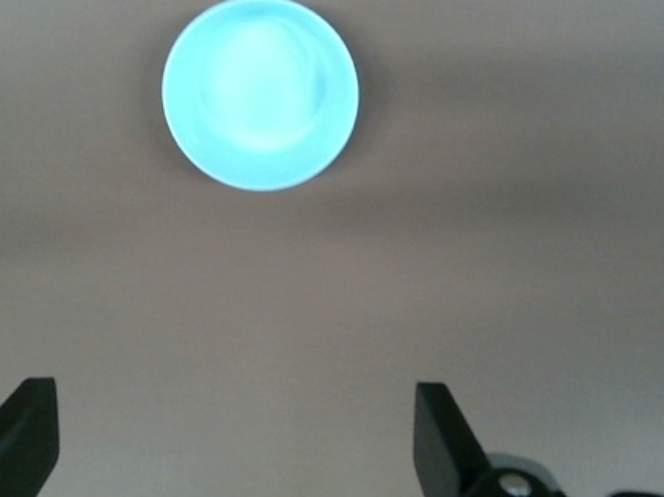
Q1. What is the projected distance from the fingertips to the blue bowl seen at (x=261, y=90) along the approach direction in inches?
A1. 10.1 inches forward.

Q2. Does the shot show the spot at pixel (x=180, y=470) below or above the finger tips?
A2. The spot at pixel (x=180, y=470) appears below the finger tips in the shot.

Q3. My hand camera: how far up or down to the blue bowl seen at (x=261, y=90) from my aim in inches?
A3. That's 3.4 inches up, gripper frame.

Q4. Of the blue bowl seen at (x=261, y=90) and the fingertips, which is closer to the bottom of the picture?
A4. The fingertips are nearer the bottom of the picture than the blue bowl seen at (x=261, y=90).

